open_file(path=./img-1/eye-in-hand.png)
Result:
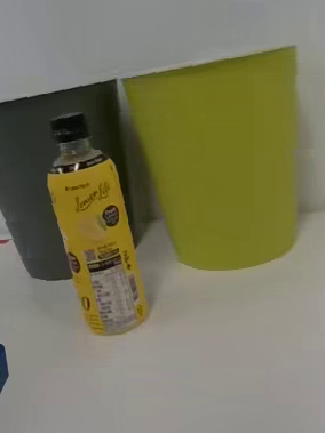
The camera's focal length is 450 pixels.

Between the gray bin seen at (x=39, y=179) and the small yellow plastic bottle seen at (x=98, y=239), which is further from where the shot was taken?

the gray bin

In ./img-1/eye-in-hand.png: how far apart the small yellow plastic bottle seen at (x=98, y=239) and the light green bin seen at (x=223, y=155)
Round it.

16 cm

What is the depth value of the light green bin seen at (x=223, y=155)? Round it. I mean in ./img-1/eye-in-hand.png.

46 cm

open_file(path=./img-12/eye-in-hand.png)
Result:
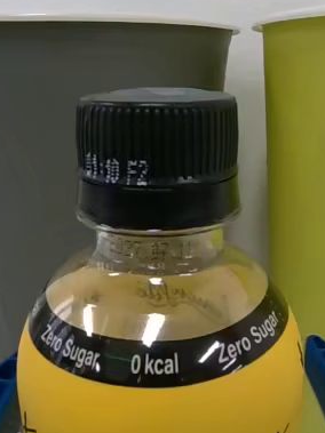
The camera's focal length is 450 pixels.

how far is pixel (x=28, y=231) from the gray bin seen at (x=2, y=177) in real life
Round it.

3 cm

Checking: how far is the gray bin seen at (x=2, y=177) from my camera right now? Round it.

19 cm

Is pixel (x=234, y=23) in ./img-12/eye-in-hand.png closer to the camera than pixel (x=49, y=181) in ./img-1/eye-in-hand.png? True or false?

true

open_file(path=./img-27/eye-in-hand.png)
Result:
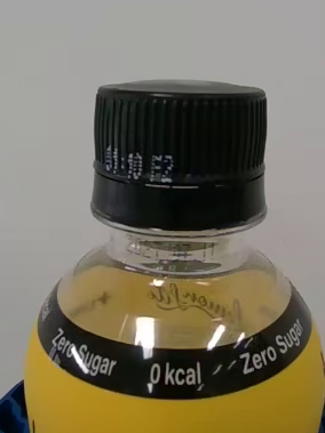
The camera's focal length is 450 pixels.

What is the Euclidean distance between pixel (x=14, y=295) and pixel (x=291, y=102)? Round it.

22 cm

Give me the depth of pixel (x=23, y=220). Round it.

29 cm

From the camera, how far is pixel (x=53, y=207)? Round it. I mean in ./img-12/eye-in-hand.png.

20 cm

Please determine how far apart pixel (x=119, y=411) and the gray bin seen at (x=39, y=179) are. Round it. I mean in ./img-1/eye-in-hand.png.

28 cm

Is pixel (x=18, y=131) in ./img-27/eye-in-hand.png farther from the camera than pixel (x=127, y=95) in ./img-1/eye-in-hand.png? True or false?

false

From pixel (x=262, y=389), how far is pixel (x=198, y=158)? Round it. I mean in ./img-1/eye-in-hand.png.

24 cm

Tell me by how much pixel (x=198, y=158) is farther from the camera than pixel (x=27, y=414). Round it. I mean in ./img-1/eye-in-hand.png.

11 cm

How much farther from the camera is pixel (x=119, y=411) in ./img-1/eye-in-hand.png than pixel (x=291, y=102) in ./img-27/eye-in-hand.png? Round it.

9 cm

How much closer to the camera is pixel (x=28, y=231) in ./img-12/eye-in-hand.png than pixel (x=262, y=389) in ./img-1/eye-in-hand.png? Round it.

12 cm

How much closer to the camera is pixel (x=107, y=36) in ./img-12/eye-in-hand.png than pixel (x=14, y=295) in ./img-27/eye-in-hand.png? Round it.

14 cm

